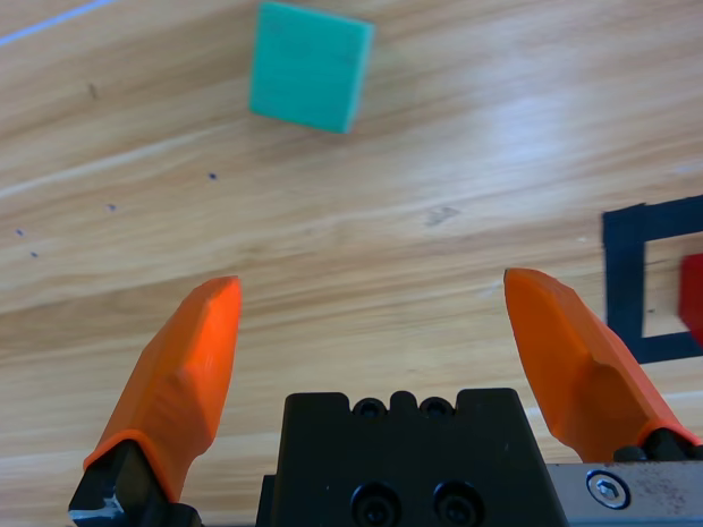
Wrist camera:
- range offset the point at [472, 53] behind the point at [550, 283]: 0.072m
- range offset the point at [126, 155] behind the point at [579, 364]: 0.139m
- range offset the point at [115, 221] behind the point at [405, 138]: 0.043m
- the point at [126, 155] to the point at [550, 283] straight line: 0.218m
- the point at [360, 221] depth from viewpoint: 0.239m
- the point at [579, 364] → the point at [360, 221] length: 0.155m
- measured distance the point at [472, 53] to the point at [405, 138]: 0.046m
